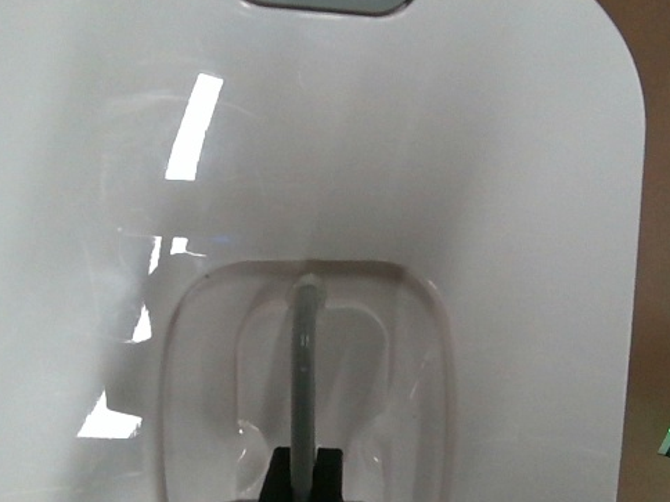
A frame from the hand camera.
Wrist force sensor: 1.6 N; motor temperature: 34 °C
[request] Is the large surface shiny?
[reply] Yes, it's shiny
[request] Which of the two, pixel (353, 33) or pixel (487, 354), is further from the camera?
[reply] pixel (487, 354)
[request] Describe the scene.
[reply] A large, glossy white surface with a rounded corner fills most of the view, with a rounded recessed area and a grey rod in front of it. Bright patches of reflected light show on the left, and a brown surface is visible along the right edge. Black parts, likely the gripper's tips, are at the bottom.
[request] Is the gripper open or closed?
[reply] Looks nearly closed
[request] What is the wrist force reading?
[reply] 1.6 N
[request] For this image, is the camera closer to pixel (328, 462) or not, when compared with the point at (474, 148)?
[reply] Yep.
